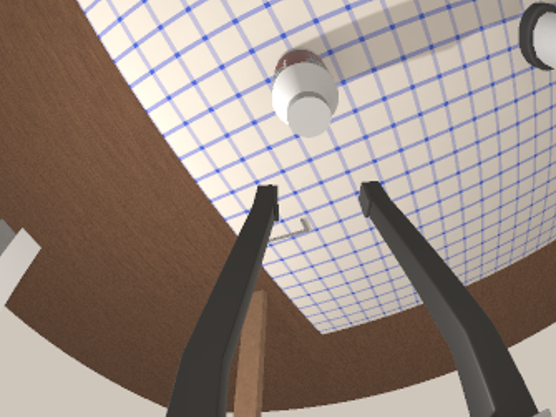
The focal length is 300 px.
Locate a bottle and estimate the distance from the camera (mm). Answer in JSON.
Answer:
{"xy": [304, 82], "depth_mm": 205}

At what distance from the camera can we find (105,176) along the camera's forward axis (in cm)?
140.8

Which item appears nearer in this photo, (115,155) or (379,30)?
(379,30)

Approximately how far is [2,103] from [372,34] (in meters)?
1.87

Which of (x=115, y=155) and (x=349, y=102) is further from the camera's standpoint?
(x=115, y=155)

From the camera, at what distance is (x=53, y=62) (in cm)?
101.2

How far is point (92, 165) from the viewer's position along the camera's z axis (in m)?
1.36

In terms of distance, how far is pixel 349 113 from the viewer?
33.1 cm

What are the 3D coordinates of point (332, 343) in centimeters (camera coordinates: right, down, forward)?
(46.7, 117.2, 244.7)

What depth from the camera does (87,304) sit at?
2.29 metres

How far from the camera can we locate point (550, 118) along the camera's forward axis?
31.4 centimetres

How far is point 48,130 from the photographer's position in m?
1.23

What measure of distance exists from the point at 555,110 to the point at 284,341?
8.156 feet

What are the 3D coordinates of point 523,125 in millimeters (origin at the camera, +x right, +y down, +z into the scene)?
(353, -106, 325)

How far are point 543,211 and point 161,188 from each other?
1.49 m

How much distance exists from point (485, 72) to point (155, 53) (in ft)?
1.29

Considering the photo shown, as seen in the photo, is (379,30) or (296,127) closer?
(296,127)

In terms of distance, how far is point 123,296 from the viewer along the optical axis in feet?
6.94
